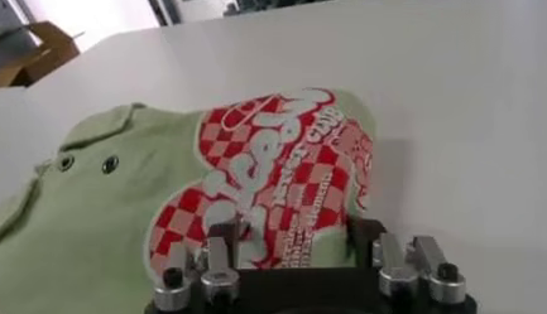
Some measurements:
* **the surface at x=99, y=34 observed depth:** 258 centimetres
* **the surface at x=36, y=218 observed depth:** 31 centimetres
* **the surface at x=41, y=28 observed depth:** 267 centimetres
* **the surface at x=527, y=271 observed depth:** 19 centimetres
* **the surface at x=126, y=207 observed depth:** 28 centimetres
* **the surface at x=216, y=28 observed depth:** 61 centimetres
